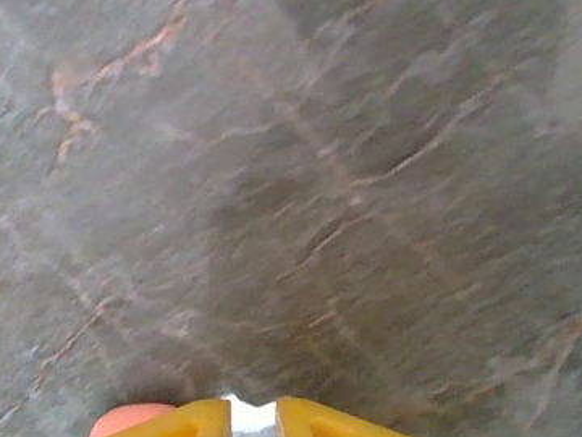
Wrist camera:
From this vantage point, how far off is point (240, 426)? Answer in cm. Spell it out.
ten centimetres
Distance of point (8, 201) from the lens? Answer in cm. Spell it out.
ten centimetres
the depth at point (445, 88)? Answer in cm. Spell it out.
eight centimetres
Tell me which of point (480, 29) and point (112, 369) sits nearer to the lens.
point (480, 29)
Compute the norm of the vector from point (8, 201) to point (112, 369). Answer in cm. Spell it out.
three centimetres
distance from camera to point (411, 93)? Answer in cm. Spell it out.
eight centimetres
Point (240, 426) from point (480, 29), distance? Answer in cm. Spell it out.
seven centimetres
